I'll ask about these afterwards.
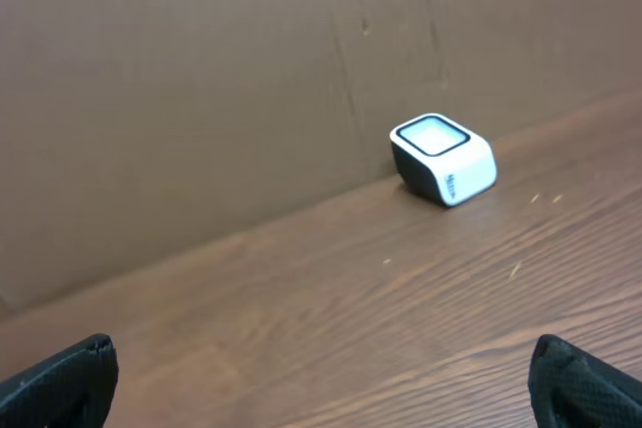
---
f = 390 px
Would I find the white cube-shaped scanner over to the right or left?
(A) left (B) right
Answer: B
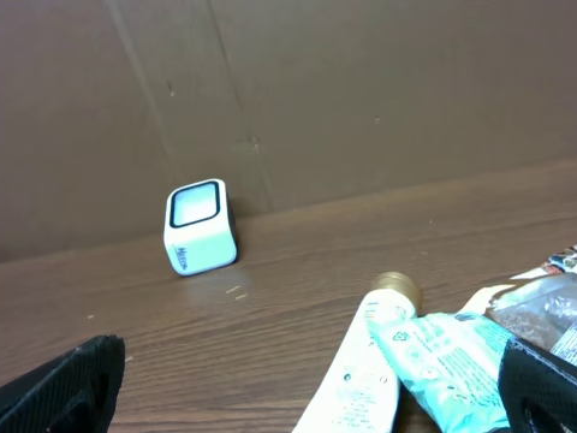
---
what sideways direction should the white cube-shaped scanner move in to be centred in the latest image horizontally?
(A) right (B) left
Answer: A
